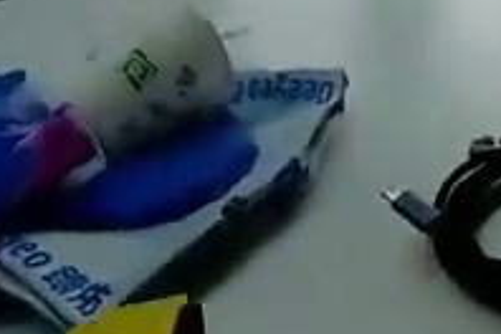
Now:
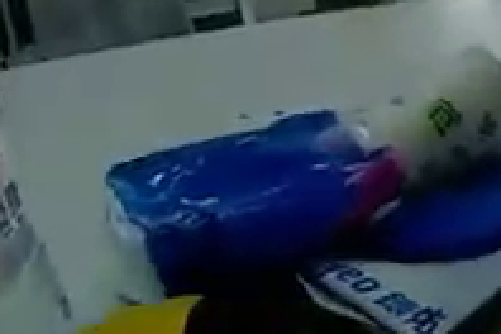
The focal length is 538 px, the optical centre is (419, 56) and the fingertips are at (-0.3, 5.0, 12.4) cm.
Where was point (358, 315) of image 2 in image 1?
[27, 293]
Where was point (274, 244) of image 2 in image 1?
out of view
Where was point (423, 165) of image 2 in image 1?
[123, 124]
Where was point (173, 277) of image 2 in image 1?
out of view
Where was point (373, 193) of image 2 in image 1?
[51, 156]
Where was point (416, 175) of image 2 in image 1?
[115, 136]
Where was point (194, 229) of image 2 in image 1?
out of view
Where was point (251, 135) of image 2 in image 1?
out of view
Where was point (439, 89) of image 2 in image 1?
[139, 41]
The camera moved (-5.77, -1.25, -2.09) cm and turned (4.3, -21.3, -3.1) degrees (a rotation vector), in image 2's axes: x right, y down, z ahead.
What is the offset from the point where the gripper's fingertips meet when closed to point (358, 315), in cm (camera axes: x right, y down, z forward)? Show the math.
In image 1: (27, 293)
Lens distortion: too large to triangulate
Depth ≈ 18.9 cm
Right of the camera ≈ -2.4 cm
Down from the camera ≈ 9.9 cm
From the fingertips = (right, down, depth) - fingertips = (-2.4, 9.9, 18.9) - (-0.3, 5.0, 12.4) = (-2.1, 4.9, 6.5) cm
If I closed now, would that point be between the fingertips? no
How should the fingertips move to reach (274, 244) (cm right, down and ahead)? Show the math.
In image 1: out of view, so can't triangulate
Depth ≈ 20.0 cm
Right of the camera ≈ -5.8 cm
Down from the camera ≈ 7.5 cm
From the fingertips = (right, down, depth) - fingertips = (-5.8, 7.5, 20.0) - (-0.3, 5.0, 12.4) = (-5.5, 2.5, 7.6) cm
If I closed now, would that point be between the fingertips? no
